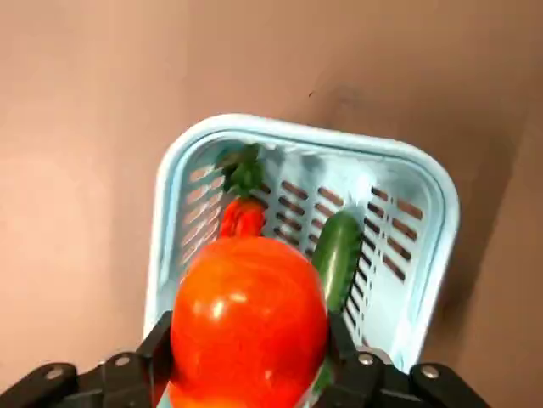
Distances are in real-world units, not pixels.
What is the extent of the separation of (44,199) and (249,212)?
24.2 cm

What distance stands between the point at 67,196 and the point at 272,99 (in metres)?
0.257

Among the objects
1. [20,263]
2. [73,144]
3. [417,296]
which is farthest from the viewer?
[20,263]

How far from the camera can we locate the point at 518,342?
40.4cm

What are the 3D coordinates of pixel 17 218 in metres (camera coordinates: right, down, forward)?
(-0.297, 0.016, 0.379)

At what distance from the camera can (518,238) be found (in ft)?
1.229

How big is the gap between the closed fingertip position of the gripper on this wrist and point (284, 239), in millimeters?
225

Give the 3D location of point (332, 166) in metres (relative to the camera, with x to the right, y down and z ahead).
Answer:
(0.064, -0.043, 0.356)

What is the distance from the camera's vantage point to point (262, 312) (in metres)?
0.120

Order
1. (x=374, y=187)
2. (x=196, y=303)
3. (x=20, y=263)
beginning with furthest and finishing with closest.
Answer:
(x=20, y=263) > (x=374, y=187) > (x=196, y=303)

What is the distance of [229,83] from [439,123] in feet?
0.744

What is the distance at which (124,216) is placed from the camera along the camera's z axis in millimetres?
377

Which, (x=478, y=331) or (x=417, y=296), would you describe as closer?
(x=417, y=296)

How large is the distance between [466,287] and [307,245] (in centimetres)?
19.8

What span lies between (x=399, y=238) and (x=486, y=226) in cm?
17.5

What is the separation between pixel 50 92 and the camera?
347mm

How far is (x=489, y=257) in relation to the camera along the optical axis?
0.381m

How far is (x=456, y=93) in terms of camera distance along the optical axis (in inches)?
13.41

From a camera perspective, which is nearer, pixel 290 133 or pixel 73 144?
pixel 290 133

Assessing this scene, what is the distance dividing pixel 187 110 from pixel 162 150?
5.1 centimetres

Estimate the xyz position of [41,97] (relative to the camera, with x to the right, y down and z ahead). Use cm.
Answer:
(-24.8, -11.6, 34.9)

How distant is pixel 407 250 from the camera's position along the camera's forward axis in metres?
0.253

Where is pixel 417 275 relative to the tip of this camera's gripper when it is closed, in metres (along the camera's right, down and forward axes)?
(0.113, -0.004, 0.081)

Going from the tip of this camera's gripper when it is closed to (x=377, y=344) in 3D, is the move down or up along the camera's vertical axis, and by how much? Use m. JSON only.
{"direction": "down", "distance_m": 0.063}

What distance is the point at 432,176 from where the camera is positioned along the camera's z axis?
21.1cm

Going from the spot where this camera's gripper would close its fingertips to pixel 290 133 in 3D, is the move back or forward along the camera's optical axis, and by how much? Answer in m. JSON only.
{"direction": "forward", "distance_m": 0.052}

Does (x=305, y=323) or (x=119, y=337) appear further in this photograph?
(x=119, y=337)
